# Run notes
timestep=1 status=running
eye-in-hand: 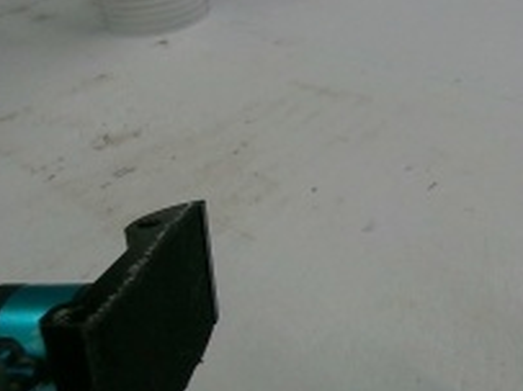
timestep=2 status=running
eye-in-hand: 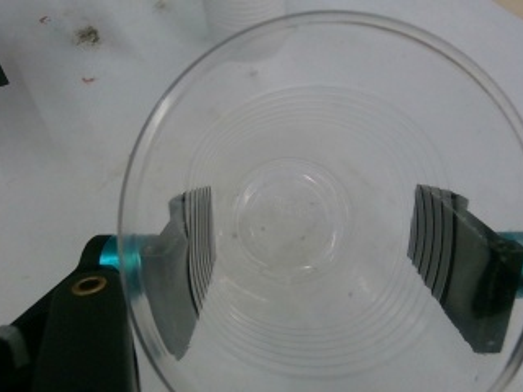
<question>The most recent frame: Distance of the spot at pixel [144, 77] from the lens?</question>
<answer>about 30.1 centimeters</answer>
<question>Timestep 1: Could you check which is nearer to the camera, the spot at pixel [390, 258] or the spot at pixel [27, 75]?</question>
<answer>the spot at pixel [390, 258]</answer>
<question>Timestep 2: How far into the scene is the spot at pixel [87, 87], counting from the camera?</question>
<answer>about 29.8 centimeters</answer>
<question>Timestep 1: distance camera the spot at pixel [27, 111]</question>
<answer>about 31.0 centimeters</answer>
